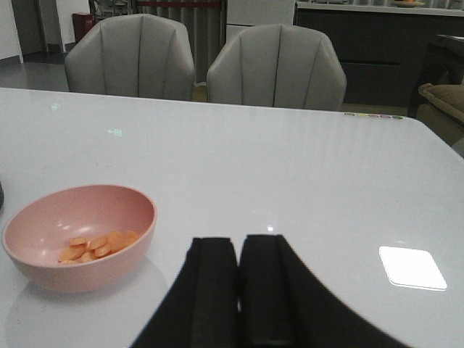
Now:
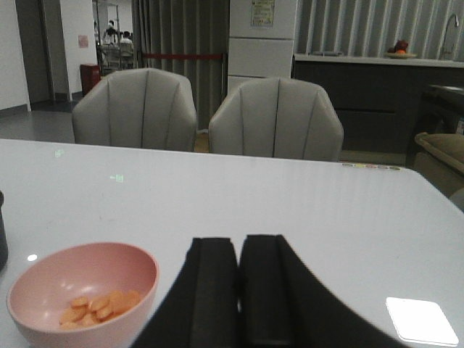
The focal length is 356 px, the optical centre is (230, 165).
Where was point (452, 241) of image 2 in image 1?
[452, 187]
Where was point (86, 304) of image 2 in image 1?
[84, 243]
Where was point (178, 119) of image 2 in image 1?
[175, 69]
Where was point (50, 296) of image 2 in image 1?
[47, 235]
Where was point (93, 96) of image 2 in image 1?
[85, 44]
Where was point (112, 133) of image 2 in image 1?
[107, 81]
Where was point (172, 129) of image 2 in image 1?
[169, 79]
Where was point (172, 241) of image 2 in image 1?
[170, 187]
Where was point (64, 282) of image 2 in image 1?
[62, 222]
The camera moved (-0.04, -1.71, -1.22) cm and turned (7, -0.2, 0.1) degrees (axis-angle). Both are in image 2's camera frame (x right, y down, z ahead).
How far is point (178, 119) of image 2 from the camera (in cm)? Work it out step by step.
Match in image 1: (175, 69)
Lens distortion: small
With the camera's turn undone = (175, 69) rotated by (-7, 0.2, -0.1) degrees = (177, 115)
Disparity in y = 115 - 119 = -4 px, too small to triangulate
Depth ≈ 127.8 cm
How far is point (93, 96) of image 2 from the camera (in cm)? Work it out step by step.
Match in image 1: (85, 44)
Lens distortion: small
With the camera's turn undone = (85, 44) rotated by (-7, 0.2, -0.1) degrees = (91, 91)
Disparity in y = 91 - 96 = -5 px, too small to triangulate
Depth ≈ 131.3 cm
